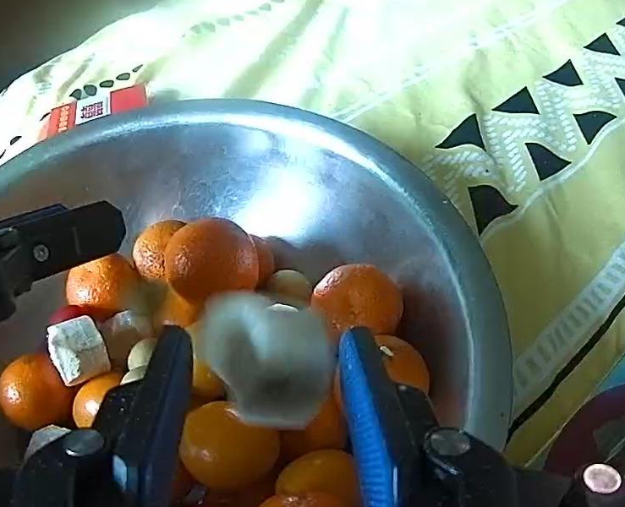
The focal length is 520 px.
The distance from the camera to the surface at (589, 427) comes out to 187 mm.
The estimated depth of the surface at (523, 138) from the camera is 352 mm.
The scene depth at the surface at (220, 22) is 512 mm.
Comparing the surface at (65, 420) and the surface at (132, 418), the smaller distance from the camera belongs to the surface at (132, 418).
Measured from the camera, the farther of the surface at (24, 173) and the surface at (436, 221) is the surface at (24, 173).
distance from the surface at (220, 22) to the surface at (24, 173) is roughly 330 mm
